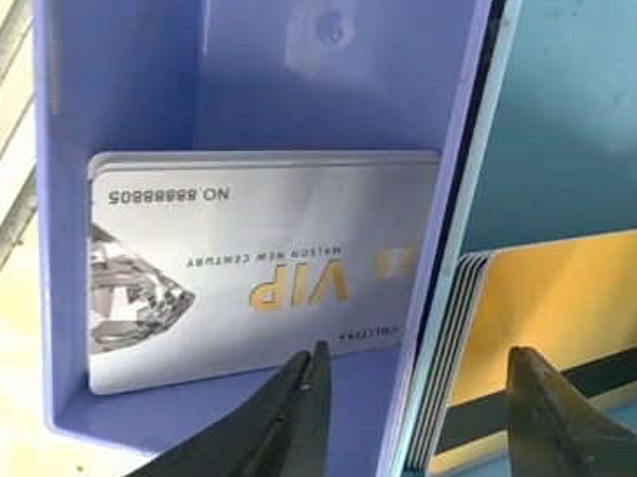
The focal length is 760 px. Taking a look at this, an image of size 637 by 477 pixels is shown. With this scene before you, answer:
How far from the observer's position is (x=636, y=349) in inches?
7.14

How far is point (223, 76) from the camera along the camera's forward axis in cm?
20.2

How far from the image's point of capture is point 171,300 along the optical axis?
0.562 ft

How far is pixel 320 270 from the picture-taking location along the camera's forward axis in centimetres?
18.4

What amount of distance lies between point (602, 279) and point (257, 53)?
0.337 ft

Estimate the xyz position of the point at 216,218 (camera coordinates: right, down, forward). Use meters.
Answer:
(-0.021, -0.004, 0.168)

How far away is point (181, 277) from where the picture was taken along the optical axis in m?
0.170

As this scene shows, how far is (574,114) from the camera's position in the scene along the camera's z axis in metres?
0.185

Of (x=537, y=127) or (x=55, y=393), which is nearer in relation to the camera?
(x=55, y=393)

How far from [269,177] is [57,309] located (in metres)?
0.051

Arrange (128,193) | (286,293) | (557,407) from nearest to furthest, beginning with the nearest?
(557,407)
(128,193)
(286,293)

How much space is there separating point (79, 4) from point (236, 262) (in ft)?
0.200

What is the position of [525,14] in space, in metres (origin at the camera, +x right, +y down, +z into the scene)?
(0.050, -0.053, 0.178)

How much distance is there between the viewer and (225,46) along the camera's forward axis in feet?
0.654

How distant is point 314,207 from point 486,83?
6.5 centimetres

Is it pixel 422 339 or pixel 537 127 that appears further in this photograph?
pixel 537 127

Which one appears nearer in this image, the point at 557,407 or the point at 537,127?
the point at 557,407

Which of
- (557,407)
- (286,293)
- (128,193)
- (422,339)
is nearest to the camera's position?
(557,407)

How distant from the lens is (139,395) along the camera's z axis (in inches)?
6.91

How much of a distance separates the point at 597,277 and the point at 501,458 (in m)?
0.047

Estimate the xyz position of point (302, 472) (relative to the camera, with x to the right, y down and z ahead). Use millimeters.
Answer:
(-2, 33, 107)

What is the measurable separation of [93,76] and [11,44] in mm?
138

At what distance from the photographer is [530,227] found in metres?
0.195
